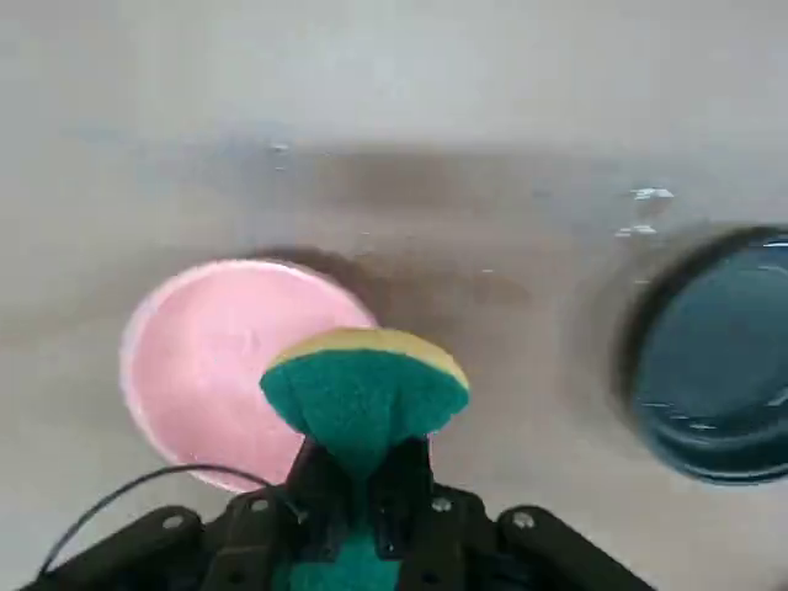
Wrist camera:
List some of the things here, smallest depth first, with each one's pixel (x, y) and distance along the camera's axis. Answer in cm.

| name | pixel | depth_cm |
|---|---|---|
| pink plate | [196, 352] | 27.3 |
| dark teal bowl | [704, 374] | 29.7 |

